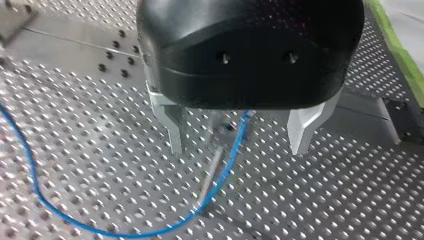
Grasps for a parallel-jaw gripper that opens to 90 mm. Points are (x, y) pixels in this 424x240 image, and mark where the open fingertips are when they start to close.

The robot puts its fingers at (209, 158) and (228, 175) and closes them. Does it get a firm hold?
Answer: Yes

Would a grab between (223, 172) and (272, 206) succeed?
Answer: No

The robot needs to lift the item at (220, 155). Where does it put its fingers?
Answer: [[206, 156], [230, 177]]

